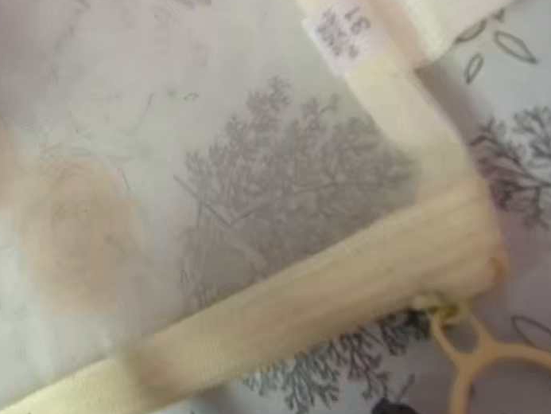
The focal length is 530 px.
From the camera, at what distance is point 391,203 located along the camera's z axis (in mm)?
114

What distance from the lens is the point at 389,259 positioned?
11.2 cm

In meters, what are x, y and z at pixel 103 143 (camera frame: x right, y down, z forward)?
(-0.045, -0.015, 0.134)

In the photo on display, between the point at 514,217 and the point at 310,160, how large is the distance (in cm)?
3.6

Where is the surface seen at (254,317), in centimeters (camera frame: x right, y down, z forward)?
(-0.6, 2.2, 12.2)

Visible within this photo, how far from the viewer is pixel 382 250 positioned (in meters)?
0.113

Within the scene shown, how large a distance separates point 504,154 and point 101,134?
3.49 inches

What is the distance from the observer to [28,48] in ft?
0.467

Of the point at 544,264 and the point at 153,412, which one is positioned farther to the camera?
the point at 153,412

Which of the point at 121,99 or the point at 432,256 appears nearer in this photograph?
the point at 432,256

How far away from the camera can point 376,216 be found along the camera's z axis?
115 mm

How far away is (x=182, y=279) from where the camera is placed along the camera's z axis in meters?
0.128

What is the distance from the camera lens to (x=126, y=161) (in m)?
0.132

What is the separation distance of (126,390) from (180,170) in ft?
0.169

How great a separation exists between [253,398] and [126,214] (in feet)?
0.160

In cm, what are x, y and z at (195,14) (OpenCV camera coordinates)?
(-1.9, -4.4, 12.6)

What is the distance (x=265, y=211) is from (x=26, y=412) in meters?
0.084

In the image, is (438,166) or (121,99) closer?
(438,166)

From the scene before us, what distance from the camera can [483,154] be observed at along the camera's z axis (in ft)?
0.358

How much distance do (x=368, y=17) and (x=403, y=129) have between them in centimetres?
2.2

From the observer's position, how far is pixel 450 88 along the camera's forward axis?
0.362 feet
